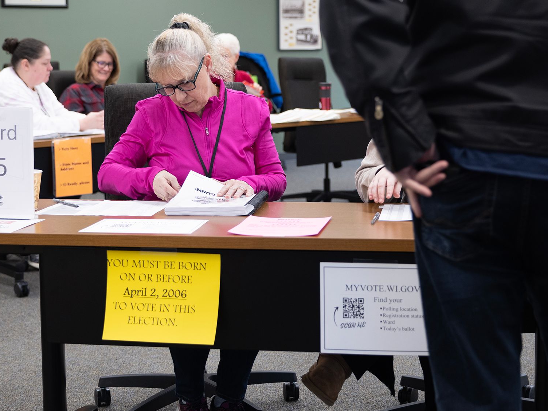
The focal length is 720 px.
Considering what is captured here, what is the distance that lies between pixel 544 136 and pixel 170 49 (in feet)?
4.26

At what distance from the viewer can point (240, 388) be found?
76.3 inches

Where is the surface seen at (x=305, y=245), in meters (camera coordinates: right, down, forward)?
(0.06, 0.08, 1.47)

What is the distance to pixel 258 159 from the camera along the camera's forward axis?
6.98 ft

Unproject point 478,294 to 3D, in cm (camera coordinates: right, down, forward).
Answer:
(26, 11, 90)

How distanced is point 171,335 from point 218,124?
2.27 ft

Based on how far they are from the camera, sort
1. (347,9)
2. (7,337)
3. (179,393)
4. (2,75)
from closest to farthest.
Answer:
(347,9) → (179,393) → (7,337) → (2,75)

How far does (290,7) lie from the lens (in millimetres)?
7259

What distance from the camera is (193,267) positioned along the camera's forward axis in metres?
1.57

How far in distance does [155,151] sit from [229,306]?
658 millimetres

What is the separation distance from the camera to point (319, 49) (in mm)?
7610

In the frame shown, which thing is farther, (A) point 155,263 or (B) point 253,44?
(B) point 253,44

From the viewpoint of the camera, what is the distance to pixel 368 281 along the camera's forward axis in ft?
4.90

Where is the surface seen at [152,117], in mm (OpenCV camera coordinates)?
(-345, -252, 2068)

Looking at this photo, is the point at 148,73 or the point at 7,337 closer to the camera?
the point at 148,73

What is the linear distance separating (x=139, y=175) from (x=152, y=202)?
0.14 metres

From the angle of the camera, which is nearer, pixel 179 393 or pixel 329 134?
pixel 179 393

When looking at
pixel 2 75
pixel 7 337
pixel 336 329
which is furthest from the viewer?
pixel 2 75

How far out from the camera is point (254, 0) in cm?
707

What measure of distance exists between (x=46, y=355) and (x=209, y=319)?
0.44 meters

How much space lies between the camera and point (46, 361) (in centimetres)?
175

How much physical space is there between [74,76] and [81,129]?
58.9 inches

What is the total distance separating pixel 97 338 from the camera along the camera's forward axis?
166 centimetres
